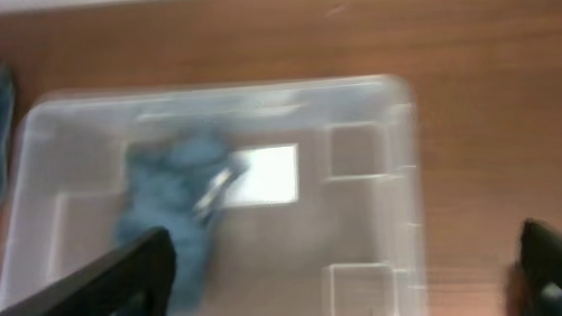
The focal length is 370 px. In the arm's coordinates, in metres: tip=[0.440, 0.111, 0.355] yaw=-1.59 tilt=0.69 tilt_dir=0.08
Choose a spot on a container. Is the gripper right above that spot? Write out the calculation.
Container: pixel (319, 232)
Where the gripper would land: (358, 215)
Gap right in the picture ≈ -0.049 m
Gap up in the picture ≈ -0.021 m
Picture right, in the arm's axes = (cos(yaw), sin(yaw)) = (cos(-1.59), sin(-1.59)) = (-0.019, -1.000)
Picture up, in the arm's axes = (-sin(yaw), cos(yaw)) = (1.000, -0.019)
Move = gap right · picture right + gap up · picture up = -0.049 · (-0.019, -1.000) + (-0.021) · (1.000, -0.019) = (-0.020, 0.049) m
Target = tip + move = (0.440, 0.111) + (-0.020, 0.049) = (0.420, 0.160) m
Length of the move = √((-0.020)² + 0.049²) = 0.053 m
Lined up (within 0.02 m)? 0.053 ≥ 0.02, so no
